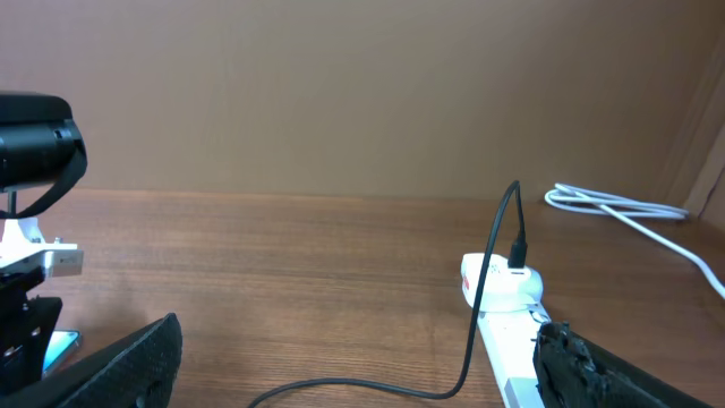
measured depth of pixel (x=321, y=69) (inches) = 22.2
sensor-to-pixel (x=49, y=303) distance (inches) = 10.6
depth to pixel (x=649, y=204) (inches) = 24.4
closer one (pixel (x=472, y=358), pixel (x=228, y=35)) = pixel (x=472, y=358)
farther from lens, pixel (x=152, y=388) or pixel (x=90, y=99) = pixel (x=90, y=99)
